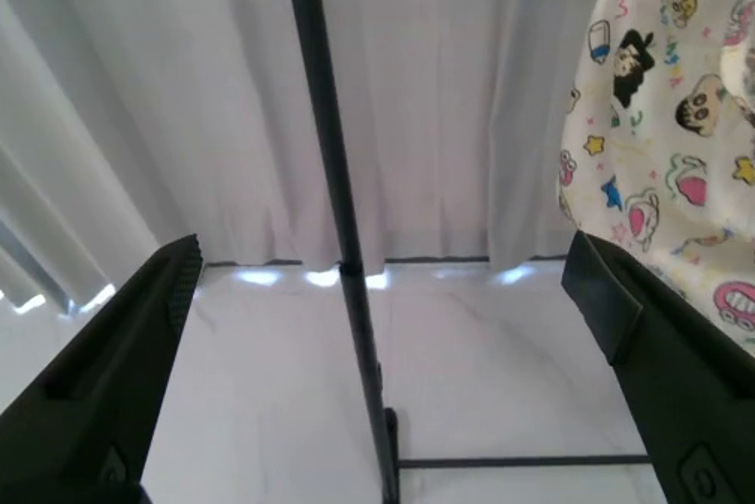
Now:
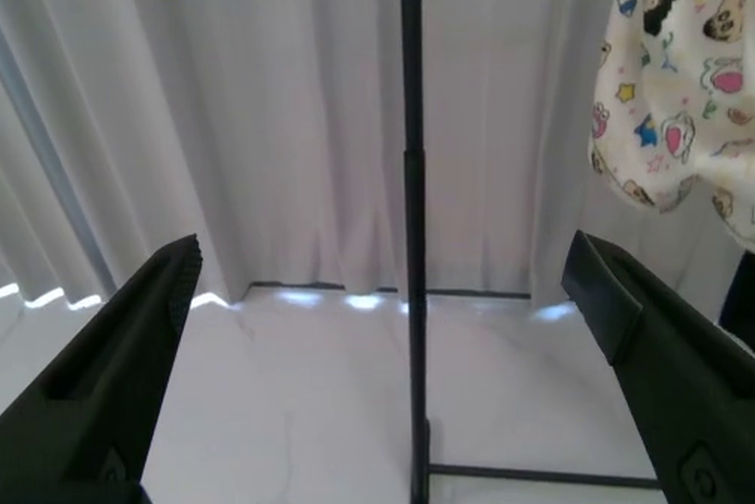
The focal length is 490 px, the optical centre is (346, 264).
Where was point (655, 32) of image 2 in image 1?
[624, 103]
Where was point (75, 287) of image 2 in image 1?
[16, 291]
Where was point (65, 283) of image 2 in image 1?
[3, 287]
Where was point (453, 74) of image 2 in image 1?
[398, 44]
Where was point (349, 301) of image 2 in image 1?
[308, 277]
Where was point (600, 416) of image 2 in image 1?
[557, 388]
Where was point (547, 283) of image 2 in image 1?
[506, 246]
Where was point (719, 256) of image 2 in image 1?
hidden
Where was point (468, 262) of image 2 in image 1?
[426, 230]
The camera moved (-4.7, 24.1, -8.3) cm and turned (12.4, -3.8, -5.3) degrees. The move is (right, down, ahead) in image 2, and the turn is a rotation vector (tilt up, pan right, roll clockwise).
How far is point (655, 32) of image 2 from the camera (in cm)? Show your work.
Same point in image 1: (624, 103)
Lens distortion: small
Corrected for the turn = (624, 103) rotated by (-12.4, 3.8, 5.3) degrees = (665, 237)
Parallax in y = 237 − 32 = 205 px
Pixels from centre = 237 − 264 = -27 px
Depth = (focal length × move down − pixels from centre × move ahead) ÷ parallax = (490 × 24.1 − (-27) × (-8.3)) ÷ 205 = (11809 − 224.1) ÷ 205 = 11584.9 ÷ 205 = 56.5 cm
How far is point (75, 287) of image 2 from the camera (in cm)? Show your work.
Same point in image 1: (16, 291)
Lens distortion: small
Corrected for the turn = (16, 291) rotated by (-12.4, 3.8, 5.3) degrees = (47, 367)
Parallax in y = 367 − 287 = 80 px
Pixels from centre = 367 − 264 = 103 px
Depth = (focal length × move down − pixels from centre × move ahead) ÷ parallax = (490 × 24.1 − 103 × (-8.3)) ÷ 80 = (11809 − (-854.9)) ÷ 80 = 12663.9 ÷ 80 = 158.3 cm
